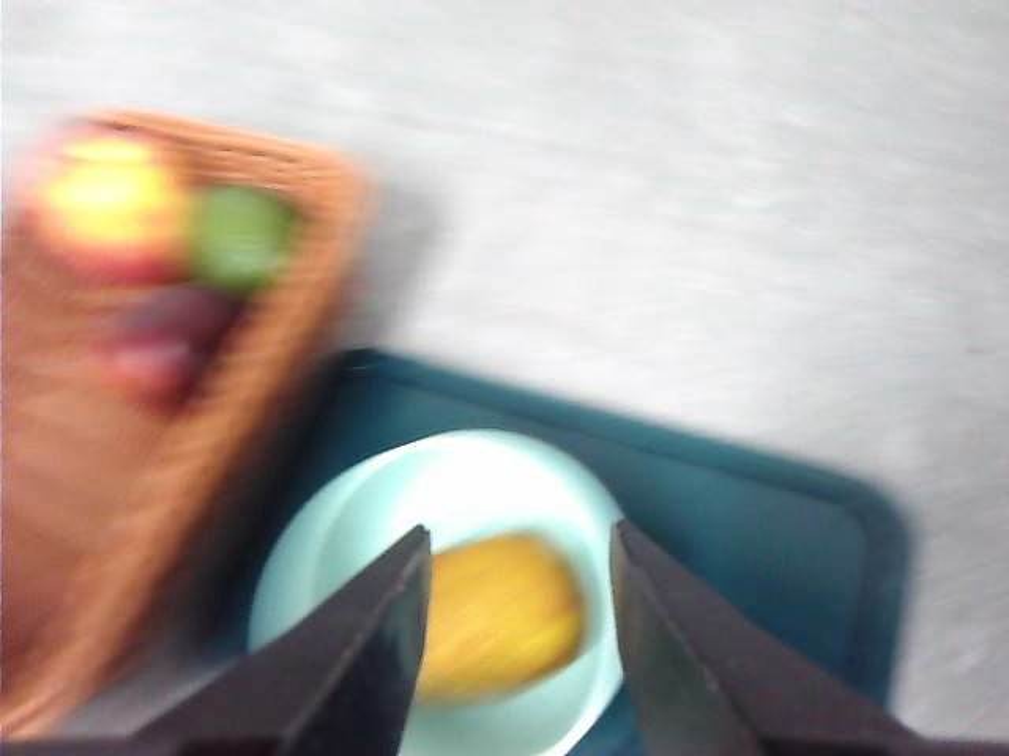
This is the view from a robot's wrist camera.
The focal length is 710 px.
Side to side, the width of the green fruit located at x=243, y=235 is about 4 cm.
